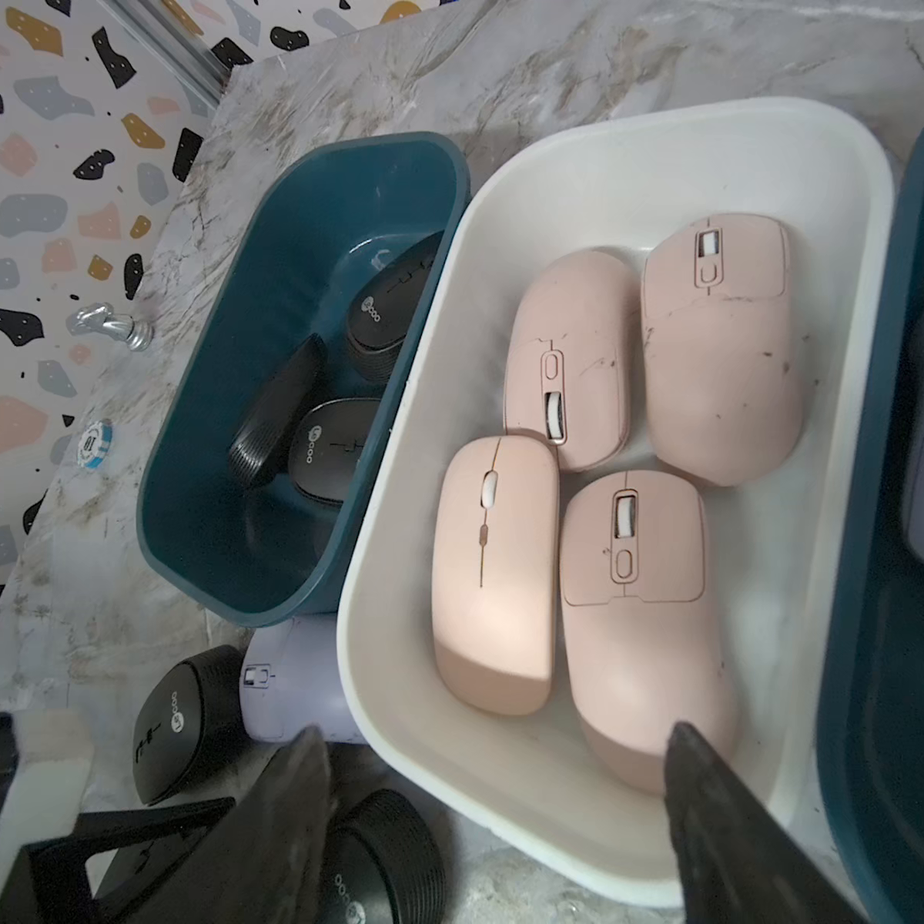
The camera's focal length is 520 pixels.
Q: To stop the peach-pink mouse at [501, 486] from being pushed sideways into the black mouse at [332, 431], which side of the peach-pink mouse at [501, 486] should a stopper go on, left or right, as the camera sees it?
A: Left.
Q: In image terms, which way, left or right, should the gripper shift to go from the black mouse at [332, 431] over to the peach-pink mouse at [501, 486]?
A: Right.
Q: To shove the pink mouse at [640, 614] toward the middle of the image, which side of it do you press on, left or right?
A: Right.
Q: Suppose the pink mouse at [640, 614] and a cup placed at the exact middle of the image trade positions. Which way does the pink mouse at [640, 614] travel, right or left?
A: Left.
